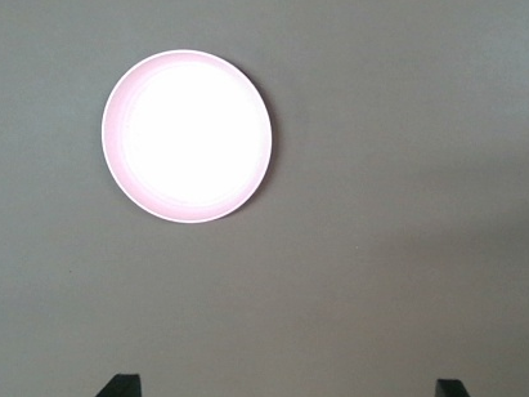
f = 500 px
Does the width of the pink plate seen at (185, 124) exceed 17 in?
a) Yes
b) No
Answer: b
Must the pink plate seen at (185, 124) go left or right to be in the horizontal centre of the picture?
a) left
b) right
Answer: b
